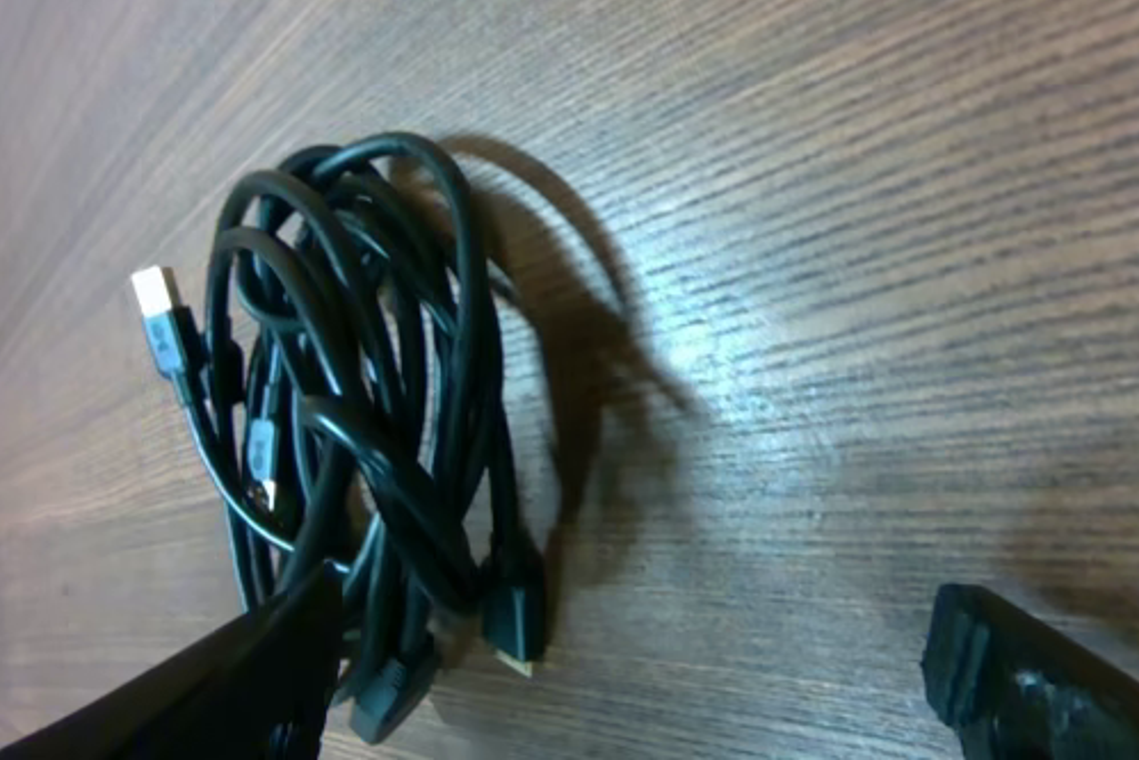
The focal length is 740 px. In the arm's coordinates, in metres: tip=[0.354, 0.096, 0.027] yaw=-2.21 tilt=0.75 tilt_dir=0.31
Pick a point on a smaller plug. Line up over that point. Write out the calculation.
Smaller plug: at (396, 690)
Going straight down, the gripper lands at: (788, 547)
Gap right in the image ≈ -0.086 m
Gap up in the image ≈ -0.042 m
Image right, in the arm's axes = (cos(yaw), sin(yaw)) = (cos(-2.21), sin(-2.21)) = (-0.597, -0.803)
Image up, in the arm's axes = (-sin(yaw), cos(yaw)) = (0.803, -0.597)
Move = gap right × image right + gap up × image up = -0.086 × (-0.597, -0.803) + (-0.042) × (0.803, -0.597) = (0.018, 0.094) m
Target = tip + move = (0.354, 0.096) + (0.018, 0.094) = (0.372, 0.190) m
Distance to move = √(0.018² + 0.094²) = 0.096 m
Lined up already (within 0.02 m)? 0.096 ≥ 0.02, so no
